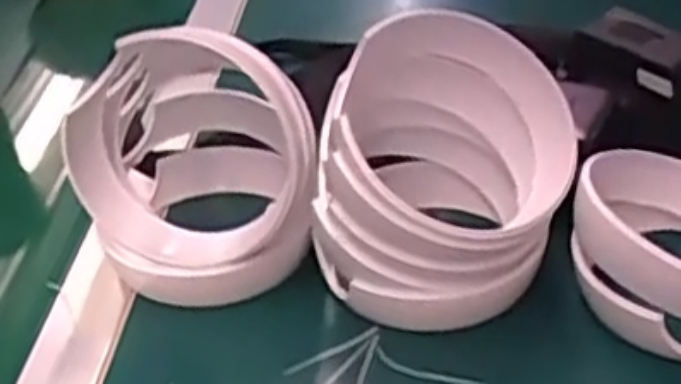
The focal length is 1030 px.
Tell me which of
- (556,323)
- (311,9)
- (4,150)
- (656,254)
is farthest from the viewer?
(311,9)

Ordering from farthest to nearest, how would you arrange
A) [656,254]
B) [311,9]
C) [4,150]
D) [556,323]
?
1. [311,9]
2. [4,150]
3. [556,323]
4. [656,254]

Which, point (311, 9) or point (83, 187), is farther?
point (311, 9)

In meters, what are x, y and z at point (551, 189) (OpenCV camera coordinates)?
(0.102, -0.001, 0.496)

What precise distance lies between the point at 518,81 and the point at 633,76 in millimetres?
109

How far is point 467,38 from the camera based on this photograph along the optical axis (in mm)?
514

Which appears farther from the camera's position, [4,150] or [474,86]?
[4,150]

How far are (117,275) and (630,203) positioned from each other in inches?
10.47

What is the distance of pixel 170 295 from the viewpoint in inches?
20.71

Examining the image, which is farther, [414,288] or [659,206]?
[659,206]

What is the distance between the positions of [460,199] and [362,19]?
514mm

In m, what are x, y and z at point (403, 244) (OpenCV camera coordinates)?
(0.028, 0.023, 0.457)

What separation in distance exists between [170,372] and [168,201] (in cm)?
14.2

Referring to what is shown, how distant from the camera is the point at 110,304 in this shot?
51.7cm

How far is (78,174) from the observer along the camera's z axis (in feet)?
1.68

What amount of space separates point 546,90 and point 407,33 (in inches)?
2.94

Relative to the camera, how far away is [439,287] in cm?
47.5

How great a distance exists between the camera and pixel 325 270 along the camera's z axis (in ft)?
1.72

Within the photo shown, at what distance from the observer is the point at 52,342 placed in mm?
486

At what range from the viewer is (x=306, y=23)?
102.7 centimetres

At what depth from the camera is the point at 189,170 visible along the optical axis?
609 mm

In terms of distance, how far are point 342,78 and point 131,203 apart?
5.09 inches

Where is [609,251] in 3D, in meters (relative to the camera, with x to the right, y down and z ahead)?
(0.120, 0.026, 0.459)
